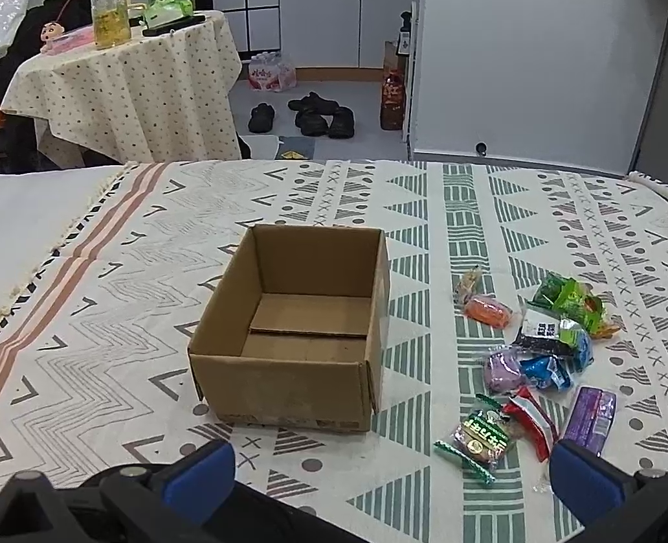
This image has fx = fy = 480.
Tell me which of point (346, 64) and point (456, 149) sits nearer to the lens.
Point (456, 149)
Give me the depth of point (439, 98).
~1.71 metres
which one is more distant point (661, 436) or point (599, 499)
Point (661, 436)
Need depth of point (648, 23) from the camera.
~1.34 metres
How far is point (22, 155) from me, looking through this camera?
~1.30 metres
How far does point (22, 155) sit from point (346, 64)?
~2.04 metres
